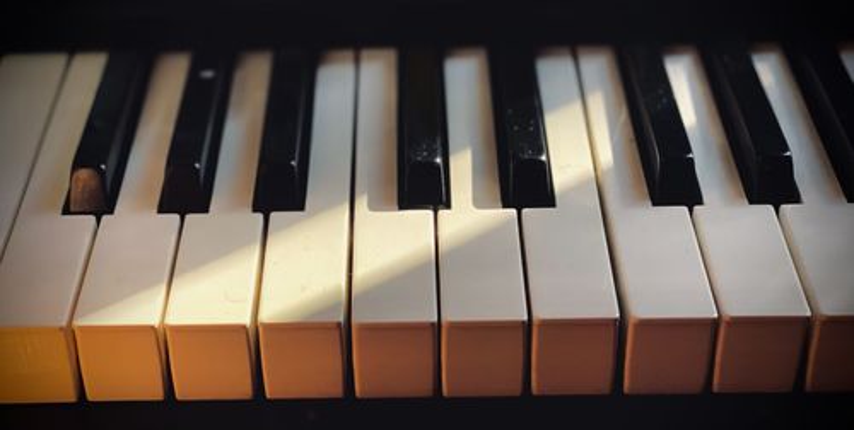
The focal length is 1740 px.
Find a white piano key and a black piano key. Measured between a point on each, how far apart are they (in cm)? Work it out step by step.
White piano key: pixel (390, 251), depth ≈ 49.2 cm
Black piano key: pixel (658, 128), depth ≈ 52.8 cm
Offset across the image ≈ 8.8 cm
Depth offset = 52.8 - 49.2 = 3.6 cm
Straight-line distance = √(offset across the image² + depth offset²) = √(8.8² + 3.6²) = 9.5 cm
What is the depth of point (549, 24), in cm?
57.5
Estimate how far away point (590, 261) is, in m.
0.488
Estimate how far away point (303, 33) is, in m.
0.575
